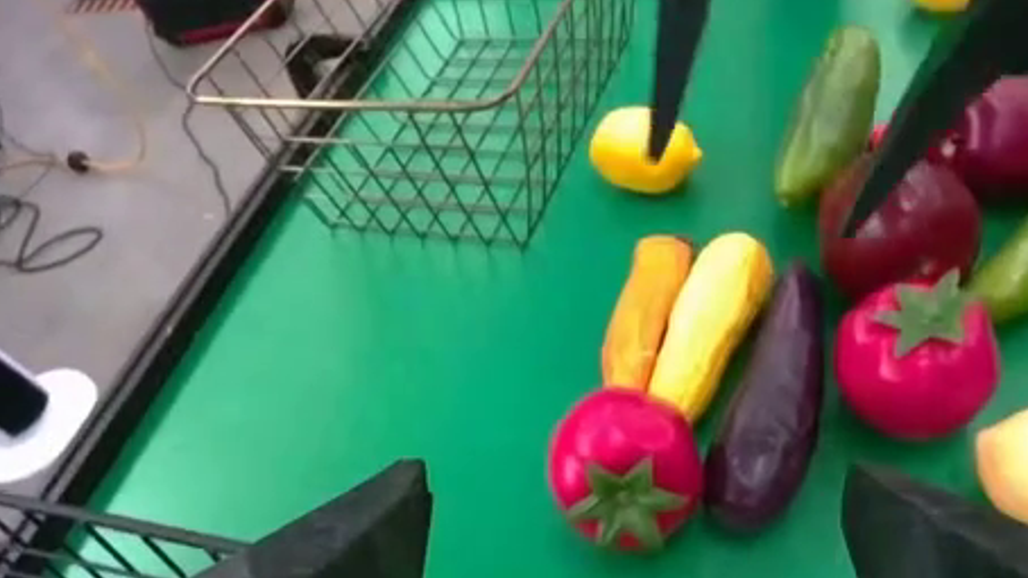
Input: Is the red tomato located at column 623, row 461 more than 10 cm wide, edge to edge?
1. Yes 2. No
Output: 2. No
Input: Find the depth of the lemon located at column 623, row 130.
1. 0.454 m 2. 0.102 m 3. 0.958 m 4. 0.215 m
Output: 1. 0.454 m
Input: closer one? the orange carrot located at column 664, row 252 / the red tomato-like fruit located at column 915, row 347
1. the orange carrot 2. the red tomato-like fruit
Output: 2. the red tomato-like fruit
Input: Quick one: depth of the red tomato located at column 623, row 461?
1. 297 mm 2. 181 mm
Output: 1. 297 mm
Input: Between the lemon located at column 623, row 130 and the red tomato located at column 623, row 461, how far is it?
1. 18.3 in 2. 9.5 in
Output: 2. 9.5 in
